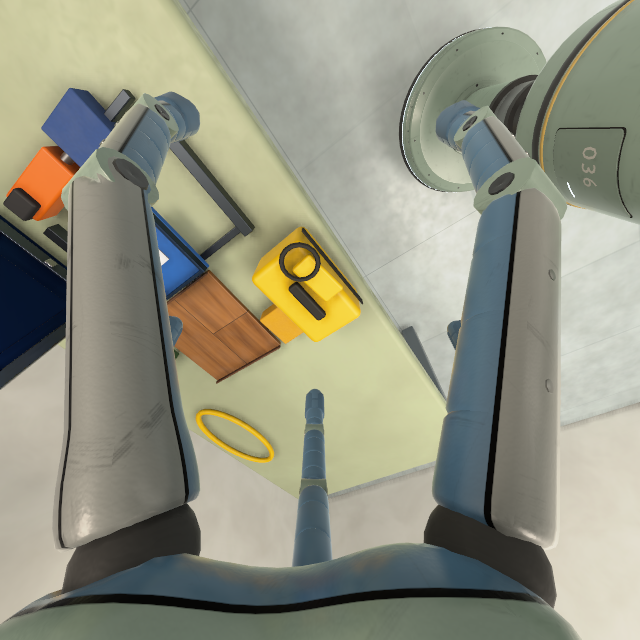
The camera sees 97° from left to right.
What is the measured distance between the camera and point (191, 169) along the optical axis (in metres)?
0.538

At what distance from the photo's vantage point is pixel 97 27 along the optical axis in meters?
0.452

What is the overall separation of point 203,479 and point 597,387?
2.855m

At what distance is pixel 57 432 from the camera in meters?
1.459

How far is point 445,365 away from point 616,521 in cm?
136.3

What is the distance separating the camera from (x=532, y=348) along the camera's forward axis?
0.043m

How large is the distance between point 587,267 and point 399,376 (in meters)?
1.354

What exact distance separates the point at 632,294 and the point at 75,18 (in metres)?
2.405

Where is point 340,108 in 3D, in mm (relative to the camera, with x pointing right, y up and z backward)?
(80, 831, -1097)

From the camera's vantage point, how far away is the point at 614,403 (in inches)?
80.47

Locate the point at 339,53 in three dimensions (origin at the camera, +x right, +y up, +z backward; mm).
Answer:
(70, 962, -1008)

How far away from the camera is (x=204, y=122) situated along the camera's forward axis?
1.709 ft

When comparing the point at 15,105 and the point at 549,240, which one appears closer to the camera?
the point at 549,240

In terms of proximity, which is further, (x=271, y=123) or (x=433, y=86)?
(x=271, y=123)

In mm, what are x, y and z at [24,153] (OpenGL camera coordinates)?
(-585, 329, -553)

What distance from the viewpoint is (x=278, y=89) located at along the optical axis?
1067mm

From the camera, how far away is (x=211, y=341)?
79.6 centimetres

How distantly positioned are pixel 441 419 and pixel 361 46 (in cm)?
136.4

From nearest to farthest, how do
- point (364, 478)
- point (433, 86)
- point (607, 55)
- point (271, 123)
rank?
point (607, 55) → point (433, 86) → point (271, 123) → point (364, 478)

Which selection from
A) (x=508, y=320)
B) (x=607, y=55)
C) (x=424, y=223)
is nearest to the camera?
(x=508, y=320)

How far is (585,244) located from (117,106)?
74.81 inches

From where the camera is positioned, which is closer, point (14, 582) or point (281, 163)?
point (281, 163)

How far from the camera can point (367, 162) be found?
47.24 inches
